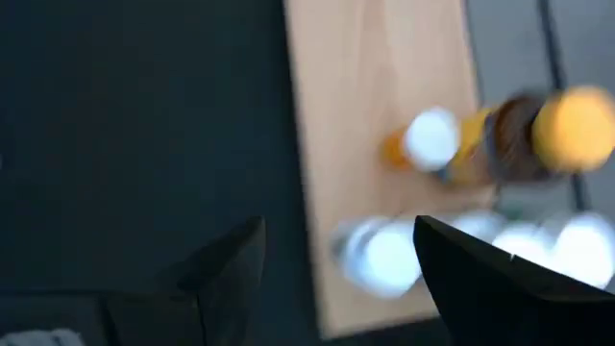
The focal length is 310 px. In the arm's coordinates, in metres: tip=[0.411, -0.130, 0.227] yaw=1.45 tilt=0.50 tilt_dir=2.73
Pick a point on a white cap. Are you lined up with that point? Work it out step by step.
White cap: at (432, 134)
Spot straight below the gripper: (285, 217)
Offset right in the image ≈ 0.112 m
Offset up in the image ≈ 0.070 m
Image right, in the arm's axes = (cos(yaw), sin(yaw)) = (cos(1.45), sin(1.45)) = (0.121, 0.993)
Image up, in the arm's axes = (-sin(yaw), cos(yaw)) = (-0.993, 0.121)
Move = offset right * image right + offset up * image up = 0.112 * (0.121, 0.993) + 0.070 * (-0.993, 0.121) = (-0.056, 0.120) m
Target = tip + move = (0.411, -0.130) + (-0.056, 0.120) = (0.355, -0.010) m
Distance to move = sqrt((-0.056)^2 + 0.120^2) = 0.132 m
Lined up (within 0.02 m)? 0.132 >= 0.02, so no
